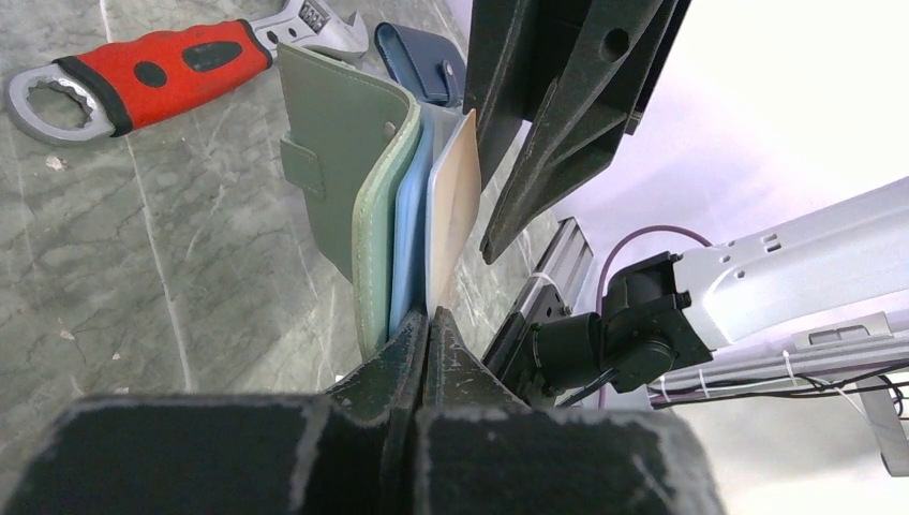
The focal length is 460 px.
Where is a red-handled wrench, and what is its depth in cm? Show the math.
Position in the image: (149, 77)
Opposite edges: (176, 33), (198, 105)
Size in the image = sqrt((198 - 176)^2 + (105 - 33)^2) = 75 px
Actual size ≈ 3.6 cm
Distance = focal length * actual size / size in the image = 460 * 3.6 / 75 = 22.1 cm
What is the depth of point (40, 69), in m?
0.178
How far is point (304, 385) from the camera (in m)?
0.237
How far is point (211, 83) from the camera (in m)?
0.232
